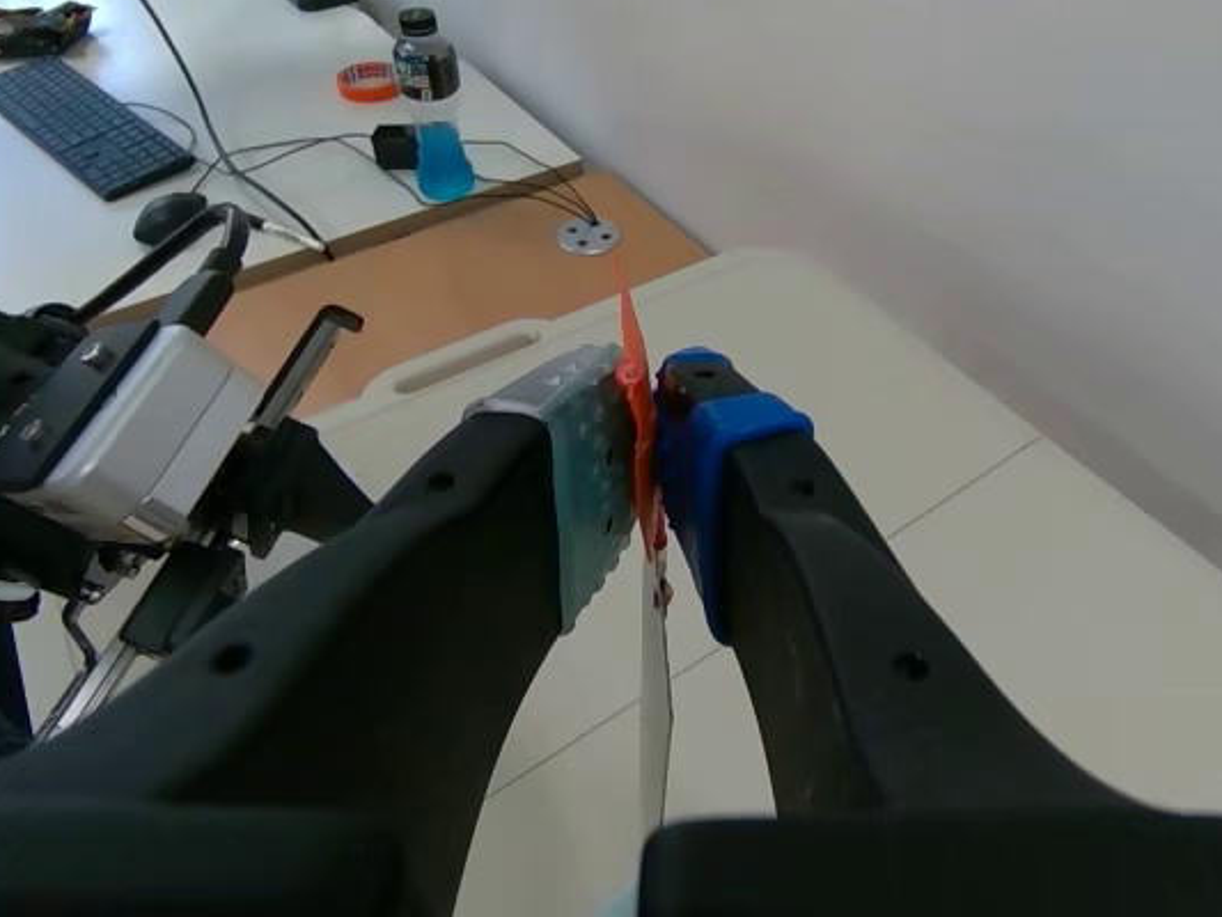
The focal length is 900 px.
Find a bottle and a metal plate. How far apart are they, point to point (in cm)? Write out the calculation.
Bottle: at (429, 79), depth ≈ 99.4 cm
Metal plate: at (581, 239), depth ≈ 107.3 cm
Offset across the image ≈ 23.0 cm
Depth offset = 107.3 - 99.4 = 7.9 cm
Straight-line distance = √(offset across the image² + depth offset²) = √(23.0² + 7.9²) = 24.3 cm
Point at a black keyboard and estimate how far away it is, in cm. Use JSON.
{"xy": [113, 150], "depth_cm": 110.7}
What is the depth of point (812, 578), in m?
0.075
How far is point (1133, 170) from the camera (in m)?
0.609
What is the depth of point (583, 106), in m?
1.177
